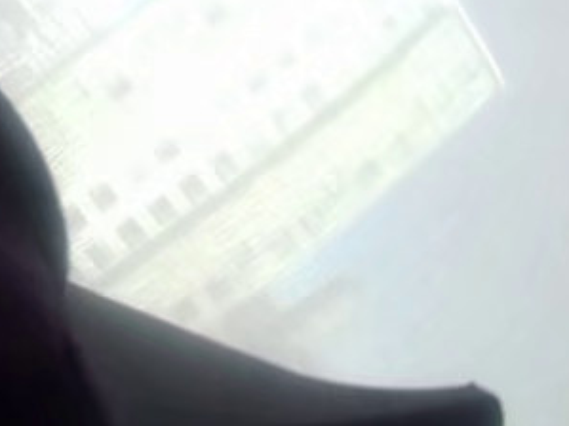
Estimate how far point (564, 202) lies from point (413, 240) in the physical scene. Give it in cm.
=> around 17.0 cm
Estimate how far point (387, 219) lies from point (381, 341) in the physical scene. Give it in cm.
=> around 10.5 cm
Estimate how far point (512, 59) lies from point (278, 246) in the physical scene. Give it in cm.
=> around 26.1 cm
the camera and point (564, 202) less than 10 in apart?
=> no
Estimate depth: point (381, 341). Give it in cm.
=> around 55.9 cm
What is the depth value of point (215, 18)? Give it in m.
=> around 0.464 m
